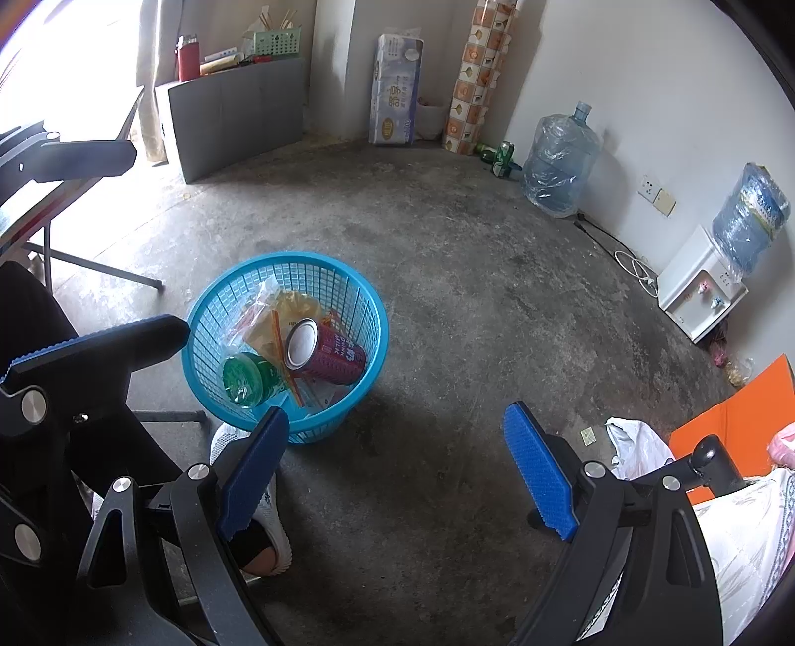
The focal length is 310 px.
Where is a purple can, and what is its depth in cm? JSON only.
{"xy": [316, 351], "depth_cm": 31.8}
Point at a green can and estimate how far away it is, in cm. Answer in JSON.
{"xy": [249, 377], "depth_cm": 31.3}
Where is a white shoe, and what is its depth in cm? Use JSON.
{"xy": [266, 514], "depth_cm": 32.0}
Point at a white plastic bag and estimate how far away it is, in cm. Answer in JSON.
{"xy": [641, 451], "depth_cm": 40.4}
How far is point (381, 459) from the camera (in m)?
0.445
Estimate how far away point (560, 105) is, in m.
0.859
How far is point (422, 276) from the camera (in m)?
0.688
